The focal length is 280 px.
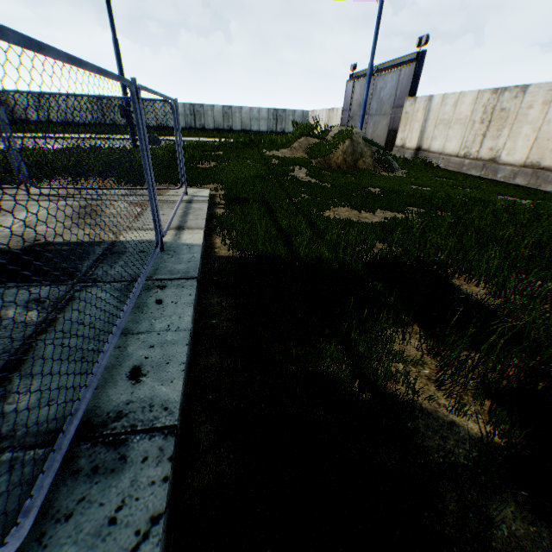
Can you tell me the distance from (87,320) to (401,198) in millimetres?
8619

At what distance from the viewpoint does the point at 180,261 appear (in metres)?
4.03

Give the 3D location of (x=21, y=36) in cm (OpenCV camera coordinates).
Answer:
(-127, -119, 137)

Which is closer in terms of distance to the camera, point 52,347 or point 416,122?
point 52,347

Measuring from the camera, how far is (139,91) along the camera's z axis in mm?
3410

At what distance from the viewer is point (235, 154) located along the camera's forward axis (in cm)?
1281

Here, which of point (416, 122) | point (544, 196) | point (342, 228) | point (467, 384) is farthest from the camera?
point (416, 122)

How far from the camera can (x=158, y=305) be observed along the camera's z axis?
307cm

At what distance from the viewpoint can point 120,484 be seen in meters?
1.58

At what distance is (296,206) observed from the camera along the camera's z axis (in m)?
7.12

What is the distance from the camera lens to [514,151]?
1174 centimetres

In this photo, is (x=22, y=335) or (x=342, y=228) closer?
(x=22, y=335)

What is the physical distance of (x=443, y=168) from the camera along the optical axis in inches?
629

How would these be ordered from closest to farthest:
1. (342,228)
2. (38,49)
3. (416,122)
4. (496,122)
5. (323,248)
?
(38,49) < (323,248) < (342,228) < (496,122) < (416,122)

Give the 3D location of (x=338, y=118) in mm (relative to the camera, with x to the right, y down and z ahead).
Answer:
(6567, -16530, 28984)

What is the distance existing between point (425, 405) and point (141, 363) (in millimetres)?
2432

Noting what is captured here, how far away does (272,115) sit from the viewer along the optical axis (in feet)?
124

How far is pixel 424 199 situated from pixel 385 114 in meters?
16.3

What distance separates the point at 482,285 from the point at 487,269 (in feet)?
0.82

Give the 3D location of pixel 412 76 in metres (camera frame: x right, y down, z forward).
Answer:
(8.81, -12.86, 17.78)

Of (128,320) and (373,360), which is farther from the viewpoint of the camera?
(128,320)

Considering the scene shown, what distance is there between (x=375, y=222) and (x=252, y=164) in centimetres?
634

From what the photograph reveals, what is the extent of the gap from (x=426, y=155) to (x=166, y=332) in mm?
19037
